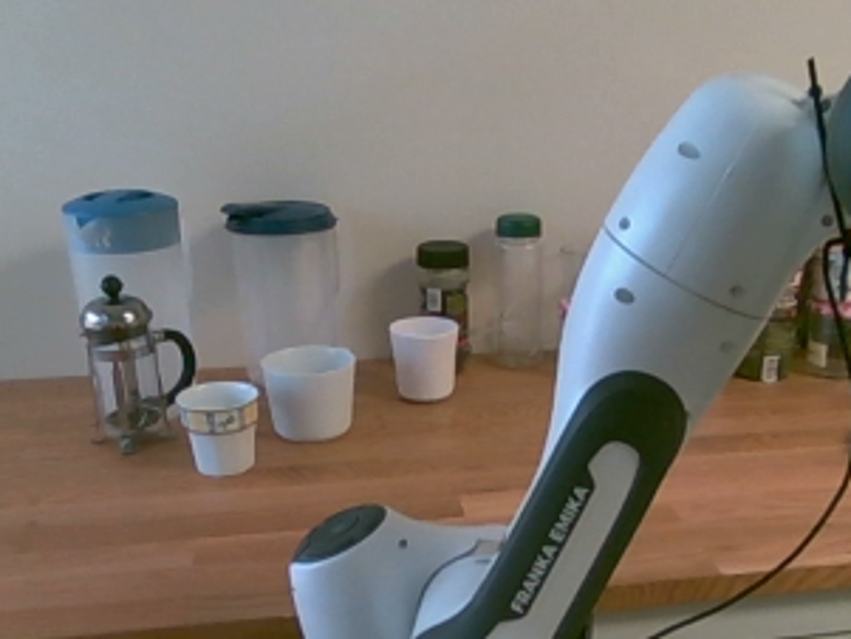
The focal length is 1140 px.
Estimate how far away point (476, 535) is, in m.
0.755
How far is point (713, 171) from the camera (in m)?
0.588
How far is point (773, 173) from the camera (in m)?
0.583
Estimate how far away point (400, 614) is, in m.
0.741
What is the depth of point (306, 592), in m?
0.733
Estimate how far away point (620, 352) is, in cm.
61.8
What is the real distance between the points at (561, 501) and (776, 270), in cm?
17.0
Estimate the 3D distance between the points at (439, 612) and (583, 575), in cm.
10.3
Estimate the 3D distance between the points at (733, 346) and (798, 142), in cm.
11.2
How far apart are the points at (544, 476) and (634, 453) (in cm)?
5.2
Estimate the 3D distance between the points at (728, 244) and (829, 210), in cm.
5.9
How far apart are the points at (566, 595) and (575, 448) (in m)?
0.084
